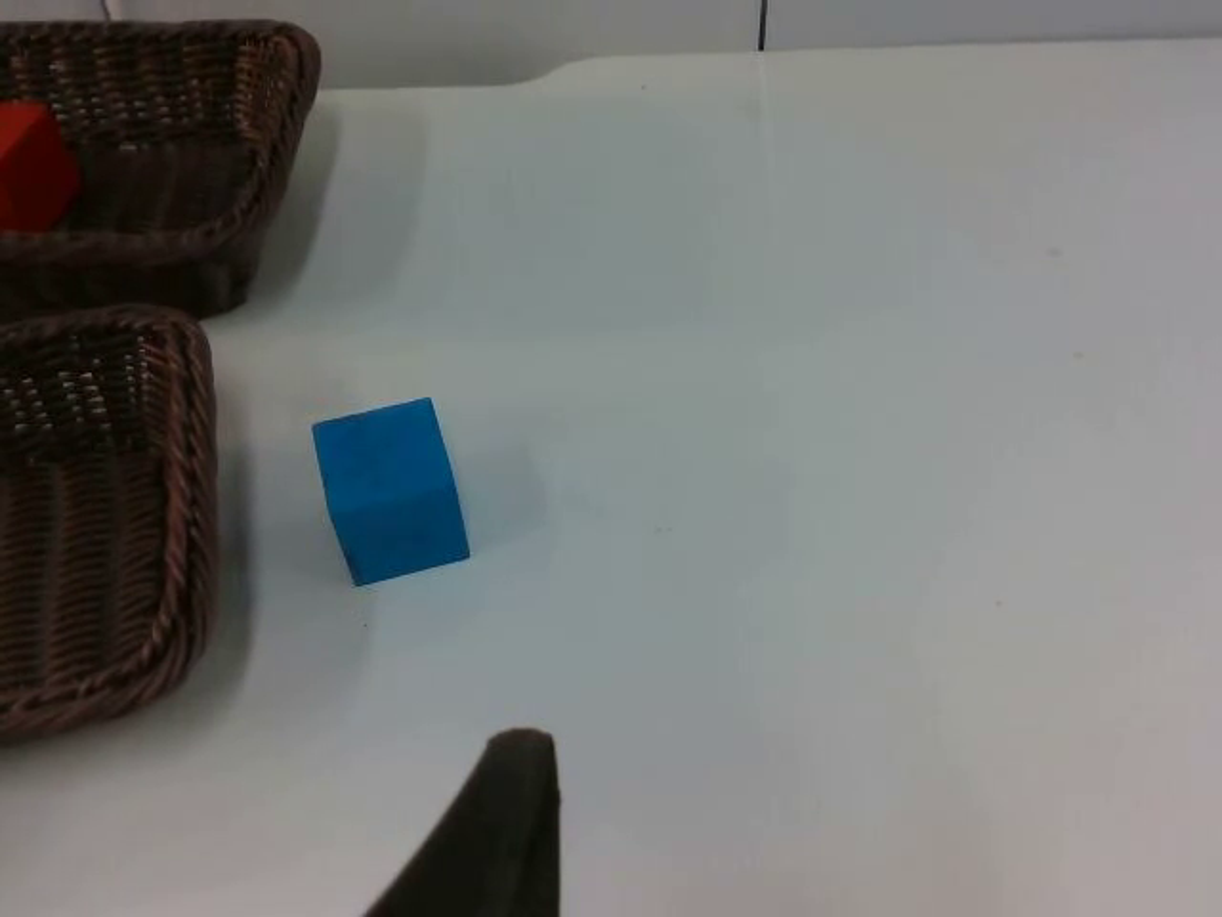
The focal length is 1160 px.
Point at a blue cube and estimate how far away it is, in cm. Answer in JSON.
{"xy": [384, 463], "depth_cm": 45.1}
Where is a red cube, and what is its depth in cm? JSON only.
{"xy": [41, 176], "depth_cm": 58.3}
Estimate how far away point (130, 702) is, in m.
0.380
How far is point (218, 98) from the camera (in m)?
0.641
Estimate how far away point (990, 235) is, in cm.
60.4
